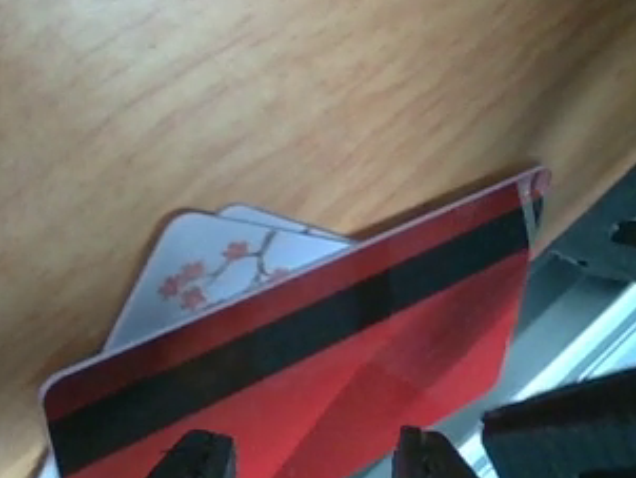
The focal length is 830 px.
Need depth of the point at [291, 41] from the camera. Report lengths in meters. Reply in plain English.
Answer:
Somewhere near 0.089 m.
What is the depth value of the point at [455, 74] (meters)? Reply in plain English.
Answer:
Roughly 0.109 m from the viewpoint.
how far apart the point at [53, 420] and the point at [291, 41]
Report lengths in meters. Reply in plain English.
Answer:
Roughly 0.053 m.
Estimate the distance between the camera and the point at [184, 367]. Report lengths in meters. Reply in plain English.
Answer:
Approximately 0.108 m.
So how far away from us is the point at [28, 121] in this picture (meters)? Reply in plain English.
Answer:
Looks like 0.076 m.
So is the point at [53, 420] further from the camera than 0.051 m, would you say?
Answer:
Yes
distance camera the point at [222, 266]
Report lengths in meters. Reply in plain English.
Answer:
Approximately 0.101 m.
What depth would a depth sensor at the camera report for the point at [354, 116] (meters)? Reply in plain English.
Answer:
About 0.102 m.
